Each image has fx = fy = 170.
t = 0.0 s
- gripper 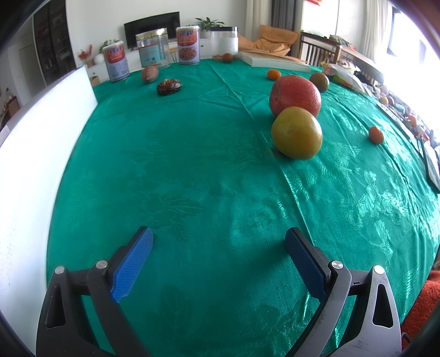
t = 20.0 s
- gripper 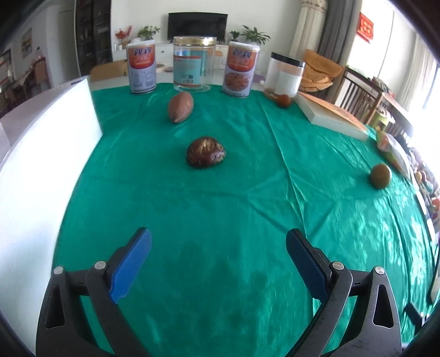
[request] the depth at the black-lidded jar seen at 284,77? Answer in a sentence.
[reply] Relative to the camera, the black-lidded jar seen at 284,77 sits at a depth of 30.6 centimeters.
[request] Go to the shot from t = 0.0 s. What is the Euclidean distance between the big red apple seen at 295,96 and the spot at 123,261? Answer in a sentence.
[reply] Taking depth into account, the big red apple seen at 295,96 and the spot at 123,261 are 20.6 centimeters apart.
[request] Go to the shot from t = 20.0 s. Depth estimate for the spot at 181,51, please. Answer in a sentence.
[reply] By my estimate, the spot at 181,51 is 26.0 centimeters from the camera.
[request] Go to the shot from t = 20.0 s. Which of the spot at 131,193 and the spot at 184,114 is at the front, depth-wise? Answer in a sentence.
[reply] Measured from the camera, the closer of the spot at 131,193 and the spot at 184,114 is the spot at 131,193.
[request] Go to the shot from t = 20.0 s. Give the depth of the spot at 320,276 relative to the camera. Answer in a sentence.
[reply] In camera coordinates, the spot at 320,276 has a depth of 6.2 centimeters.
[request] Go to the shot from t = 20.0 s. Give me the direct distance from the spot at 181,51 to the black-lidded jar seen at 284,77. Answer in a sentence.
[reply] A straight line from the spot at 181,51 to the black-lidded jar seen at 284,77 would be 22.8 centimeters long.
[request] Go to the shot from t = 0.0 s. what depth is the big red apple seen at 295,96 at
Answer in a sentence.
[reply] The camera's distance to the big red apple seen at 295,96 comes out to 15.4 centimeters.
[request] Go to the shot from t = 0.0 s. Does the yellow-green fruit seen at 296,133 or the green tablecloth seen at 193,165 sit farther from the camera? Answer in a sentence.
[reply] Of the yellow-green fruit seen at 296,133 and the green tablecloth seen at 193,165, the more distant from the viewpoint is the green tablecloth.
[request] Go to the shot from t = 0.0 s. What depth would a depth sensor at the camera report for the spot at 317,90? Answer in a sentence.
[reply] From the lens, the spot at 317,90 is about 15.5 centimeters away.
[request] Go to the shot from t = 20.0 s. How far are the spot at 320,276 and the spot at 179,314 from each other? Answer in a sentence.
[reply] Measured point to point, the spot at 320,276 and the spot at 179,314 are 10.5 centimeters apart.
